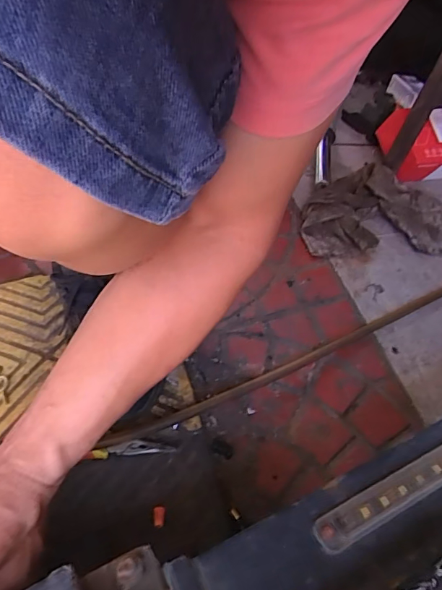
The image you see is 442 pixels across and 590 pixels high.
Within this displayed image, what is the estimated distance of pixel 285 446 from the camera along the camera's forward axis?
48.0cm

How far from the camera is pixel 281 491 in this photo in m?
0.447

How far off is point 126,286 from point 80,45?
23.8cm

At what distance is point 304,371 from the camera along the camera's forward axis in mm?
536

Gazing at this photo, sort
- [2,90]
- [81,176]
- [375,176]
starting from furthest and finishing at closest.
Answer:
[375,176]
[81,176]
[2,90]

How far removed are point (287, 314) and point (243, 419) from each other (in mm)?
157

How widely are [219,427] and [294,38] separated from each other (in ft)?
1.299

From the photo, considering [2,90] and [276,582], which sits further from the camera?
[276,582]

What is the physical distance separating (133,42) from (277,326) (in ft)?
1.564

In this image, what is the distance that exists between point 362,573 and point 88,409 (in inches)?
8.18

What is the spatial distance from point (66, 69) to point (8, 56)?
13 millimetres

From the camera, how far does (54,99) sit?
0.357 ft

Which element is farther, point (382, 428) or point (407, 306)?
point (407, 306)

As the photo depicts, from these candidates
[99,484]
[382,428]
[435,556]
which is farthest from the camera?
[382,428]

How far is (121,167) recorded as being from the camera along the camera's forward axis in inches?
5.15

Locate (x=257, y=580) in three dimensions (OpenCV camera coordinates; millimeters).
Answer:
(21, 168, 252)

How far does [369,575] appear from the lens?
0.246 m

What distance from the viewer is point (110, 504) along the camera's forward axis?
0.413 m

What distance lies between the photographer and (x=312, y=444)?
48.0cm

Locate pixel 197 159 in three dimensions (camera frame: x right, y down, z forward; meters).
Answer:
(-0.009, -0.049, 0.156)

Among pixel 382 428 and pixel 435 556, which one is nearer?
pixel 435 556

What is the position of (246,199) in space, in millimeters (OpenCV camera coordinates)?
(17, -64, 288)

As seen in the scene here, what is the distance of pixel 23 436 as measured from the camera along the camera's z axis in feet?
1.051
